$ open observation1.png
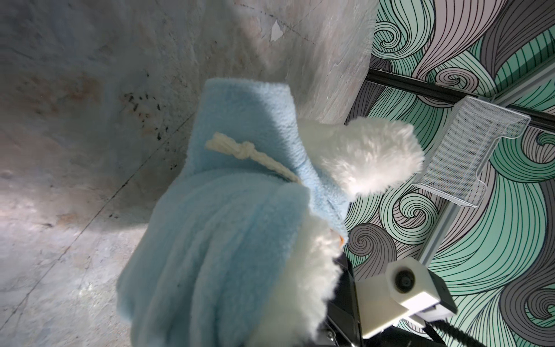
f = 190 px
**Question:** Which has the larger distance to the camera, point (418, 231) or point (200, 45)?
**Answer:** Point (418, 231) is the more distant one.

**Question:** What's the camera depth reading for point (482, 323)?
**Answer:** 590 mm from the camera.

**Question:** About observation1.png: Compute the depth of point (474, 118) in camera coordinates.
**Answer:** I'd estimate 582 mm.

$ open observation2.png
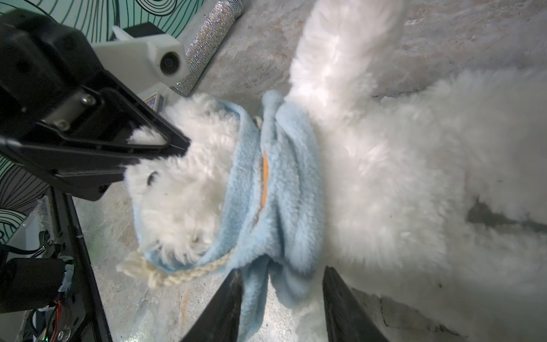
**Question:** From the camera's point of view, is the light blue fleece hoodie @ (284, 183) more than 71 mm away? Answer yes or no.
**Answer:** Yes.

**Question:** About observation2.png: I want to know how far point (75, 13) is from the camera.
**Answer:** 404 mm, roughly.

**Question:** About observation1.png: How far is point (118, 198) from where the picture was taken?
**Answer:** It's 121 mm away.

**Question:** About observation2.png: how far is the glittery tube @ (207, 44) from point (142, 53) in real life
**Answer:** I get 240 mm.

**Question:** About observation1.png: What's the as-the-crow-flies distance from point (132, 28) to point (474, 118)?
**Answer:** Somewhere around 835 mm.

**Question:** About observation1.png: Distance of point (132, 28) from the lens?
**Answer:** Roughly 93 mm from the viewpoint.

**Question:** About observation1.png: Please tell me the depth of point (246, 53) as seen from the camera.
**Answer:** It's roughly 163 mm from the lens.

